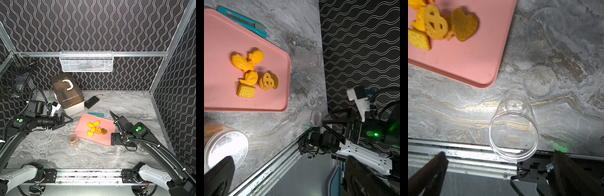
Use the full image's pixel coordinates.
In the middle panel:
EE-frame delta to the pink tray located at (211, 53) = 18.3 centimetres to the left / 5.2 centimetres up / 22.3 centimetres forward
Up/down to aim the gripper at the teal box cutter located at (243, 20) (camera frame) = up
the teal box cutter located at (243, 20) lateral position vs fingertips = 12.9 centimetres to the left
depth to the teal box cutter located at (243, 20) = 32.2 centimetres
